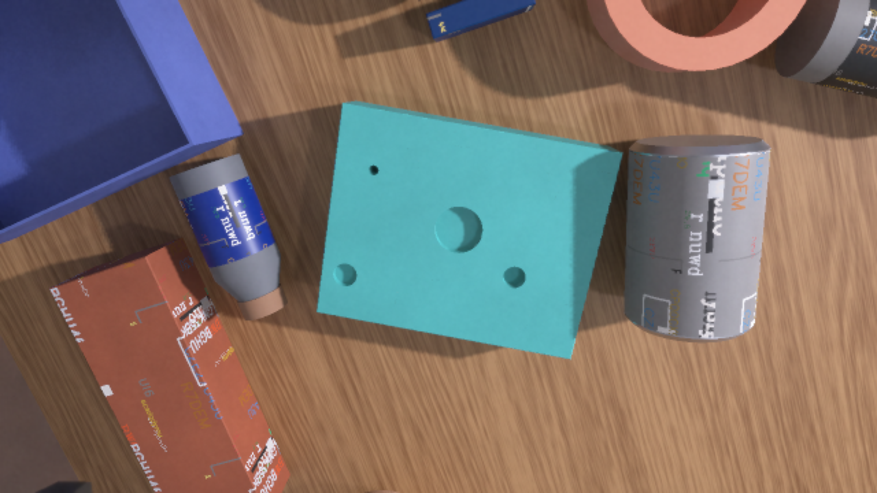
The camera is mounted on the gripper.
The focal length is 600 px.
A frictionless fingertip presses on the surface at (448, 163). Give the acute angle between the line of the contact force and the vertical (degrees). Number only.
0
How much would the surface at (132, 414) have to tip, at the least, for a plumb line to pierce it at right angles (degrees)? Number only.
0
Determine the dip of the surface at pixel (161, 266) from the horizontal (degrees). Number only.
90
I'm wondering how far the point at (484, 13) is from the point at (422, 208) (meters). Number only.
0.116
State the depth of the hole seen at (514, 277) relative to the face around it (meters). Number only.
0.007
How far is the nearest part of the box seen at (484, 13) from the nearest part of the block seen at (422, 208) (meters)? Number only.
0.044
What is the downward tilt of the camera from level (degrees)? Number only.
74
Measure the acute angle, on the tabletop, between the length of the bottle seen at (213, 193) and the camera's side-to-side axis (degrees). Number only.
72
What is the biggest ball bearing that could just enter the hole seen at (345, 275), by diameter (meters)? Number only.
0.015
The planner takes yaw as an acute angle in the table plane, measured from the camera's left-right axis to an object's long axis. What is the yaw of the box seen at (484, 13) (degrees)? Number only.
18
